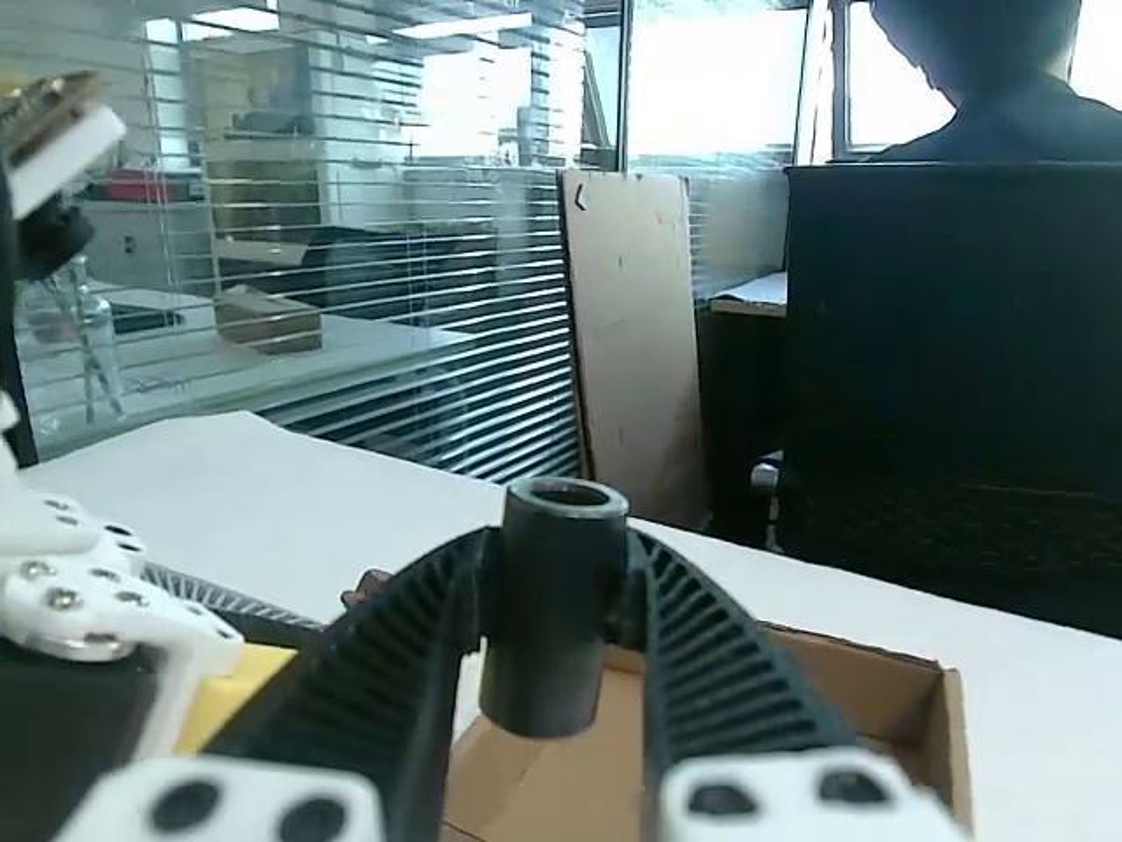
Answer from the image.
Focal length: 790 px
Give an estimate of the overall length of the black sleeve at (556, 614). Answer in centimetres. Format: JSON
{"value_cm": 4.0}
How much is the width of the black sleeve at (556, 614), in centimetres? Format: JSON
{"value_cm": 1.6}
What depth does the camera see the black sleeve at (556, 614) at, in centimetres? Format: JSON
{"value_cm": 11.8}
